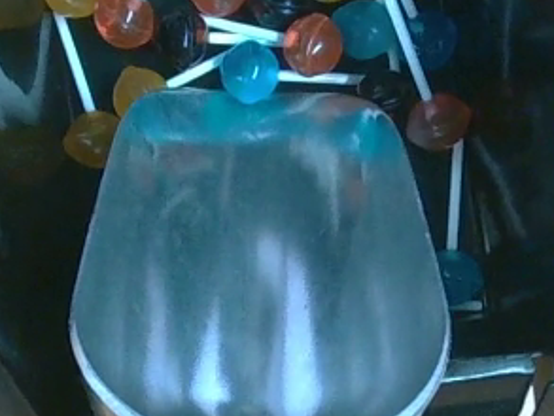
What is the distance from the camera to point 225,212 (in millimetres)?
110

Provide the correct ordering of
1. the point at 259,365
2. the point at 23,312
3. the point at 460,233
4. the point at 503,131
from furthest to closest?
the point at 460,233 > the point at 503,131 > the point at 23,312 > the point at 259,365

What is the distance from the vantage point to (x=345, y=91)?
183mm

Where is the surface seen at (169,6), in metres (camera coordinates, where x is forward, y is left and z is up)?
(0.186, 0.027, 0.049)

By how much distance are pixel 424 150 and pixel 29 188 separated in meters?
0.093

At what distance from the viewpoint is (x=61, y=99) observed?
6.94 inches

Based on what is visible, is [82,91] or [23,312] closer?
[23,312]

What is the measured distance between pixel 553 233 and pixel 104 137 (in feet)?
0.331

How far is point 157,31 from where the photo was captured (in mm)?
184

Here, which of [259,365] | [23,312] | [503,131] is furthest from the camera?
[503,131]

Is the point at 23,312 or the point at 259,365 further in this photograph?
the point at 23,312

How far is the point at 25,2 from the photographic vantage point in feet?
0.530

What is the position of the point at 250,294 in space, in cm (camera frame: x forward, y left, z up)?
(10.0, 0.4, -1.2)

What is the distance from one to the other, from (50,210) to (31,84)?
27mm

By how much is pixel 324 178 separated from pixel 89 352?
4.4 centimetres

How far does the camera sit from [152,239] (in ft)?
0.354

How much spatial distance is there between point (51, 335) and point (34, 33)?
0.225 feet

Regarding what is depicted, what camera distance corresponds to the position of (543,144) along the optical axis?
0.465 feet

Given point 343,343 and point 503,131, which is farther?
point 503,131

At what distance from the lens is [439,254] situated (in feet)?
0.587

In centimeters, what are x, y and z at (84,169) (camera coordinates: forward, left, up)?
(17.6, 4.6, 0.9)

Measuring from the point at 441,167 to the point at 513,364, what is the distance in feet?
0.187

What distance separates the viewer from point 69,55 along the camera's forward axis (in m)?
0.182
